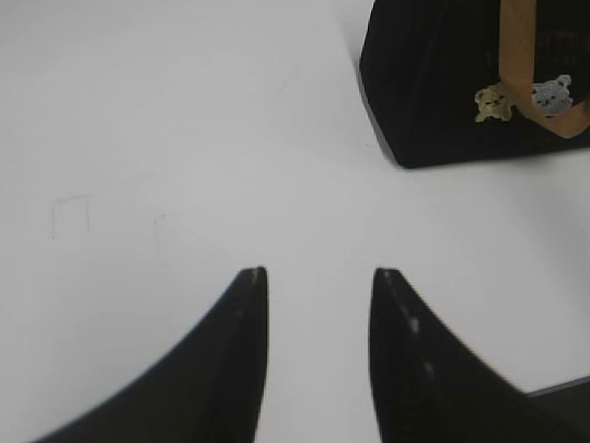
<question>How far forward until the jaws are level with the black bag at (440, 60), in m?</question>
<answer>The black bag at (440, 60) is 0.265 metres ahead.</answer>
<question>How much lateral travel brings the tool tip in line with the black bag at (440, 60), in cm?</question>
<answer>I'd say 8.3 centimetres right.</answer>
